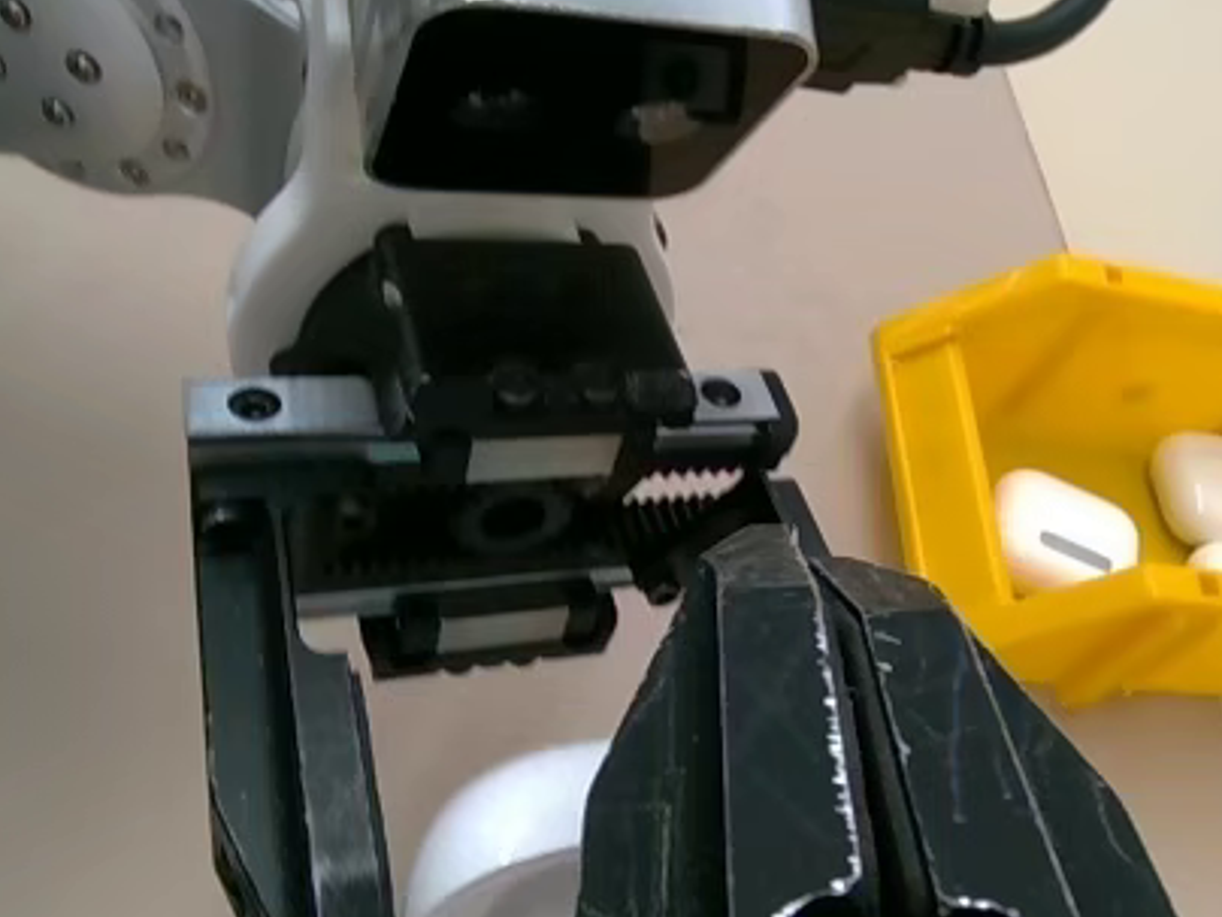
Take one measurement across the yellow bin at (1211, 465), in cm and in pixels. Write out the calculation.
Actual size ≈ 12.6 cm
Endpoints: (1200, 695), (1221, 290)
Size in pixels = √((1221 - 1200)² + (695 - 290)²) = 406 px
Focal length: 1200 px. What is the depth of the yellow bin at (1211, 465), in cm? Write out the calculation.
Depth = focal length · actual size / size in pixels = 1200 · 12.6 / 406 = 37.2 cm
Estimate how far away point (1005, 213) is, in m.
0.476
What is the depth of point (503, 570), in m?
0.158
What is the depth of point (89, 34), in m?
0.193
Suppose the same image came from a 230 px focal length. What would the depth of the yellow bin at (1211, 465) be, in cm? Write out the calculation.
Depth = focal length · actual size / size in pixels = 230 · 12.6 / 406 = 7.1 cm
